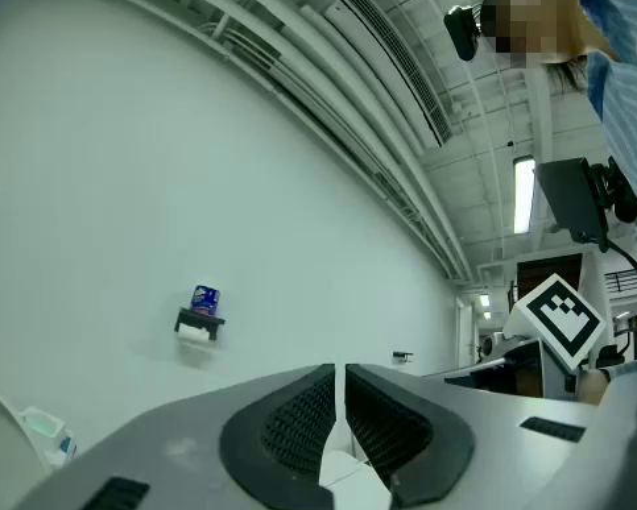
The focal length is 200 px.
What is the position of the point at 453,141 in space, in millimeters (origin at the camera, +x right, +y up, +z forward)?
(1275, 1132, 1554)

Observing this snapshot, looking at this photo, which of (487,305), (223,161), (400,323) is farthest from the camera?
(487,305)

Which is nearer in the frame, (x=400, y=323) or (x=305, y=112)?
(x=305, y=112)

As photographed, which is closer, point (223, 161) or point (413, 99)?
point (223, 161)

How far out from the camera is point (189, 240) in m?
0.775

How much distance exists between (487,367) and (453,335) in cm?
444.7

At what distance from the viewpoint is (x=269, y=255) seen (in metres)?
1.026

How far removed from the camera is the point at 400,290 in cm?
194.7

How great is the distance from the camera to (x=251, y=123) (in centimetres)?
108.0

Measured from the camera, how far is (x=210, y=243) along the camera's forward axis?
83.6 cm

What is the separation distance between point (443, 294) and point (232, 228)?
3583 mm

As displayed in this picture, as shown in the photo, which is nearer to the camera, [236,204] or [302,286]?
[236,204]

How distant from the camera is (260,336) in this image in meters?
0.898

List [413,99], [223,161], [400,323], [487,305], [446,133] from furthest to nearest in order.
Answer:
[487,305]
[400,323]
[446,133]
[413,99]
[223,161]

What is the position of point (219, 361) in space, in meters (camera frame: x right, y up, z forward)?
(-0.432, -0.450, 0.748)

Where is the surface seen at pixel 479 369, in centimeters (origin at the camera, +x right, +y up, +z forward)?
(10.2, -7.3, 9.2)

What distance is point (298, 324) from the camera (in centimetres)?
105.6

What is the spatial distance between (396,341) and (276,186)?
1688 millimetres

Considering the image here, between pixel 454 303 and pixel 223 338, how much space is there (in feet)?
14.607

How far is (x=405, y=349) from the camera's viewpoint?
182.2cm

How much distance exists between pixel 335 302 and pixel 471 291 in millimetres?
4061

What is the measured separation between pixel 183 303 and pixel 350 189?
1451 millimetres

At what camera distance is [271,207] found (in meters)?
1.086
